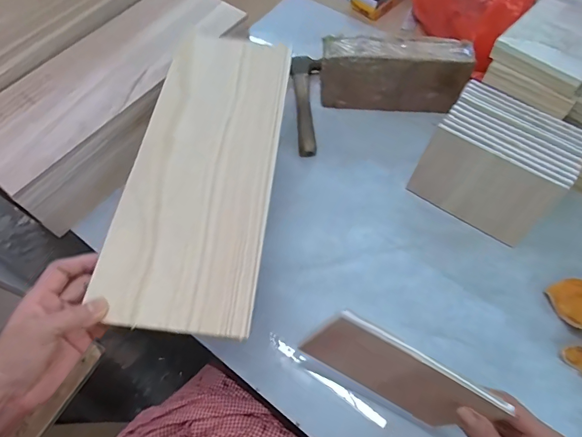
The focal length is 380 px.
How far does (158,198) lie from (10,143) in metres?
0.219

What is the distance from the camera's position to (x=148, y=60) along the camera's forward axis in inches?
20.55

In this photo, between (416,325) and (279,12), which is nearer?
(416,325)

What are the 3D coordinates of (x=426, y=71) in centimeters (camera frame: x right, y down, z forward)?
(18.9, -20.5, 53.1)

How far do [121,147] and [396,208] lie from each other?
1.244ft

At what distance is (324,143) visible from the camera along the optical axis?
57.1 cm

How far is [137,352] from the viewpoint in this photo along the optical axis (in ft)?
3.685

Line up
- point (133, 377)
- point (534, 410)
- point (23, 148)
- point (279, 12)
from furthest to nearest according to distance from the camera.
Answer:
point (133, 377), point (279, 12), point (23, 148), point (534, 410)

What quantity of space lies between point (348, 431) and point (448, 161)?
328 mm

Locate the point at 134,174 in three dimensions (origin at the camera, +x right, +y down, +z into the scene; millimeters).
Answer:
(-171, -48, 417)

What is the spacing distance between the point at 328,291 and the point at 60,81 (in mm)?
446

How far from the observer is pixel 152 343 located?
1127mm

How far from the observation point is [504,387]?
1.327ft

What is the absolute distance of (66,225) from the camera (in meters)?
0.500

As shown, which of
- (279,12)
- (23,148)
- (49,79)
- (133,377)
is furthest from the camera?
(133,377)

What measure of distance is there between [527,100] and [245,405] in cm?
51.1

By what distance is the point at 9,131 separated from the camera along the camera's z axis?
1.557ft

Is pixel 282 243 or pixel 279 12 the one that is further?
pixel 279 12

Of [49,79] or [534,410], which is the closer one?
[534,410]

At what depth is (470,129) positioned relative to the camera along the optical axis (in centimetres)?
45.1

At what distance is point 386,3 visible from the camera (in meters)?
0.707

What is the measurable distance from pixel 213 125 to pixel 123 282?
0.209m

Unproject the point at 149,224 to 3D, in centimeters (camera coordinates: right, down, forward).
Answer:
(-14.5, 0.6, 39.2)
